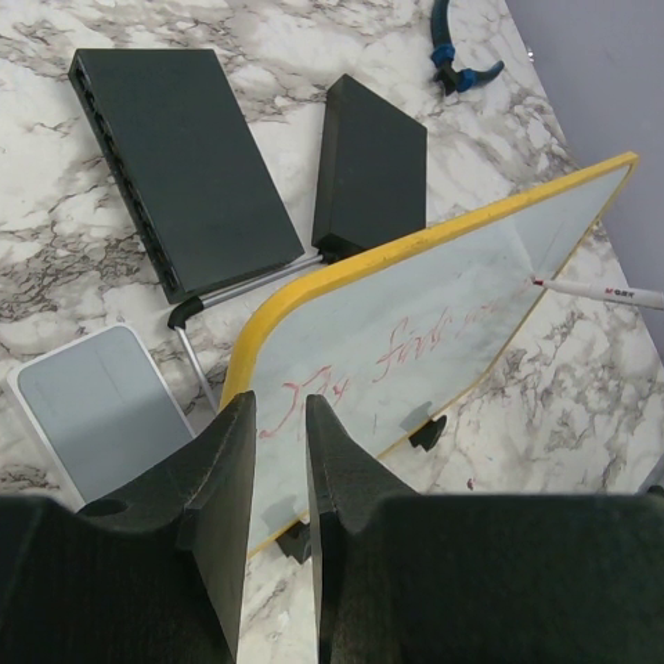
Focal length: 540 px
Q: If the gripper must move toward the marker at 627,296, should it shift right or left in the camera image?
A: right
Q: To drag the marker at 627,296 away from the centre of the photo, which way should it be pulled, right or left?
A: right
